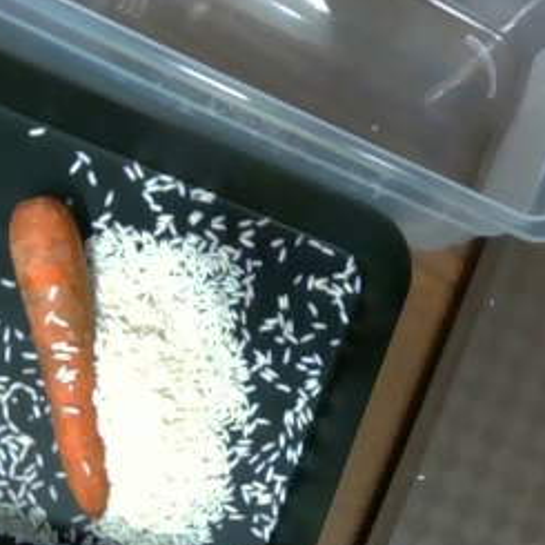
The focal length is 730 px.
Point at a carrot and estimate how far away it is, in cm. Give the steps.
Location: (45, 243)
Edges: (35, 198), (106, 501)
Size in pixels = sqrt((106 - 35)^2 + (501 - 198)^2) = 311 px
Real size ≈ 12.3 cm
Depth = focal length * real size / size in pixels = 730 * 12.3 / 311 = 28.9 cm
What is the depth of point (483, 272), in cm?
34.0
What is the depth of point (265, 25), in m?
0.32
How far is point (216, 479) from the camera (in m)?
0.31
